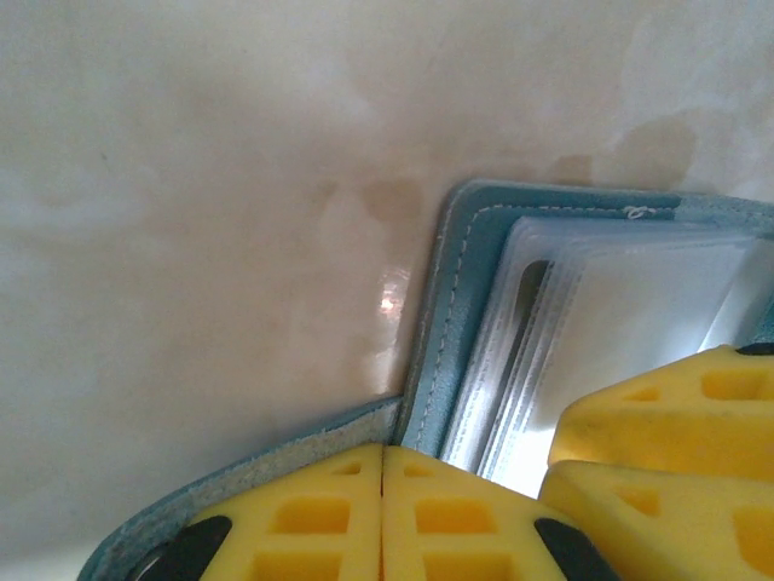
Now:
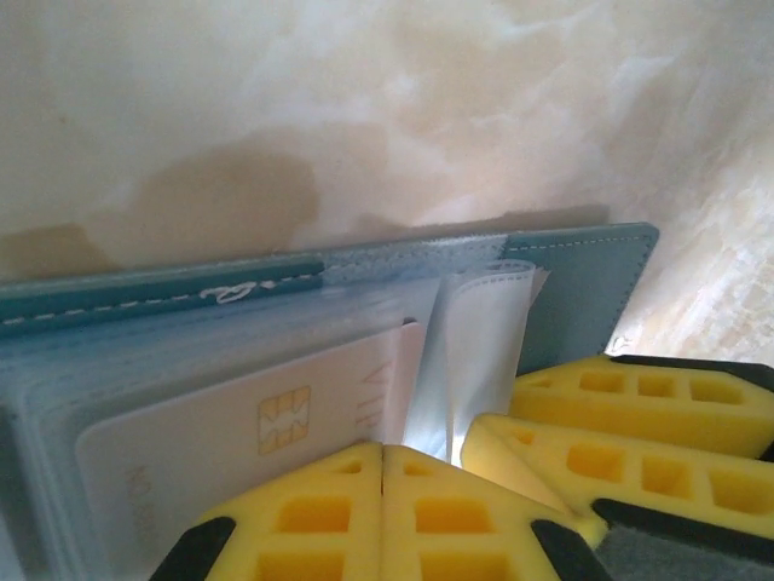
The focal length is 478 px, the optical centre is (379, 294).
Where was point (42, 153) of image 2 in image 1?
[600, 105]
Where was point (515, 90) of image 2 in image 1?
out of view
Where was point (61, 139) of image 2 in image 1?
[610, 98]
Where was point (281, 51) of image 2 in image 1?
[716, 56]
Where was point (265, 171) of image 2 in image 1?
[676, 137]
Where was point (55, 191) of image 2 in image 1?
[593, 131]
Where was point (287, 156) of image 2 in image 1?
[689, 129]
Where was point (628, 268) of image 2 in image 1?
out of view
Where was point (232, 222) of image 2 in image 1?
[648, 171]
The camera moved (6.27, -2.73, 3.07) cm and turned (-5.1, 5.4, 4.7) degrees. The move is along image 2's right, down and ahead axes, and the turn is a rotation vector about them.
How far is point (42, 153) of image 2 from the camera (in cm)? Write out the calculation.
Same point in image 1: (600, 105)
Lens distortion: small
Corrected for the turn = (600, 105) rotated by (5.1, -5.4, -4.7) degrees = (538, 46)
Shift in x = 538 − 42 = 496 px
Pixels from centre = 538 − 379 = 159 px
Depth = (focal length × move right − pixels from centre × move ahead) / shift = (478 × 6.27 − 159 × 3.07) / 496 = (2997.06 − 488.13) / 496 = 2508.93 / 496 = 5.1 cm
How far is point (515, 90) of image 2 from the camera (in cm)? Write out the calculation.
Same point in image 1: out of view, so can't triangulate
Depth by eye ≈ 8.4 cm
